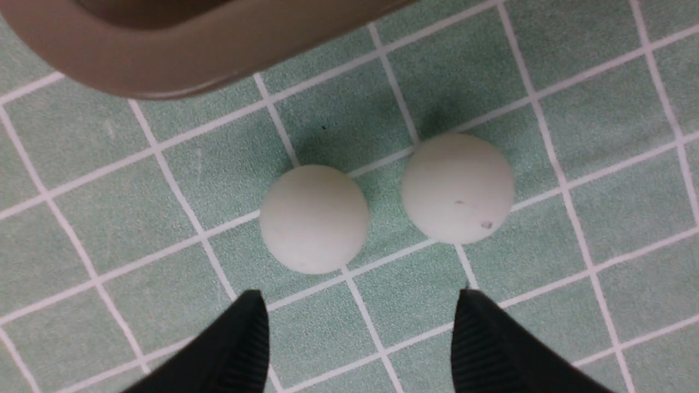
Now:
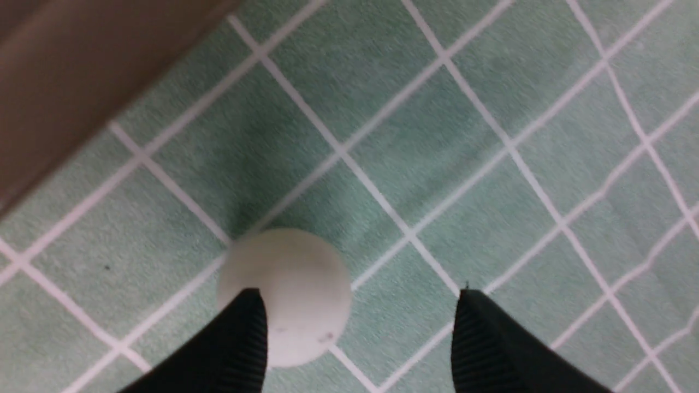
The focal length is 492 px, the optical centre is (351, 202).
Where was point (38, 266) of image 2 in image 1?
[278, 108]
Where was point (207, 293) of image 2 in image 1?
[385, 176]
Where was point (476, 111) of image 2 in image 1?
[659, 101]
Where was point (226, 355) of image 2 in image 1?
on the gripper
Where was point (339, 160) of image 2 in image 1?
[529, 104]
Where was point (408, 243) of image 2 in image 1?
[559, 194]
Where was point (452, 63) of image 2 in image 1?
[652, 56]
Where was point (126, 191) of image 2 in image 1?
[360, 74]
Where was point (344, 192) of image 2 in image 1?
[521, 133]
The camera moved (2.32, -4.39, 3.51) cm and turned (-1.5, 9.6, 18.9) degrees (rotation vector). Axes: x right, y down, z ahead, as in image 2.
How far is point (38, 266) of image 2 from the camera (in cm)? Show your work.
In image 1: (278, 108)
Lens distortion: small
With the camera's turn undone = (278, 108) rotated by (1.5, -9.6, -18.9) degrees = (161, 134)
Disparity in y = 134 - 266 = -132 px
Pixels from centre = 134 - 202 = -68 px
Depth = (focal length * move down - pixels from centre * move ahead) / disparity = (492 * (-4.39) - (-68) * 3.51) / (-132) = (-2159.88 - (-238.68)) / (-132) = -1921.2 / (-132) = 14.6 cm
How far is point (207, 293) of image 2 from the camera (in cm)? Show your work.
In image 1: (385, 176)
Lens distortion: small
With the camera's turn undone = (385, 176) rotated by (1.5, -9.6, -18.9) degrees = (291, 167)
Disparity in y = 167 - 293 = -126 px
Pixels from centre = 167 - 202 = -35 px
Depth = (focal length * move down - pixels from centre * move ahead) / disparity = (492 * (-4.39) - (-35) * 3.51) / (-126) = (-2159.88 - (-122.85)) / (-126) = -2037.03 / (-126) = 16.2 cm
